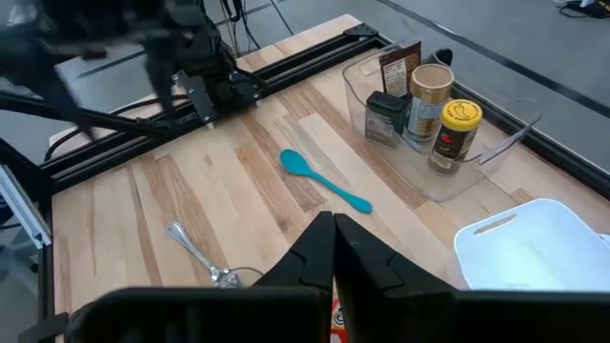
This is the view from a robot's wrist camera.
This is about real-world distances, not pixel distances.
Euclidean distance the spot at (354,250) to the spot at (191,30):
0.29 m.
the spot at (395,268) distance from viewpoint:
0.07 m.
the spot at (110,186) distance to camera:
0.55 m.
depth reading for the spot at (260,222):
0.47 m.
spatial distance the spot at (395,268) to the spot at (250,176):
0.47 m.
camera-nearest of the spot at (191,30) and the spot at (250,176):
The spot at (191,30).
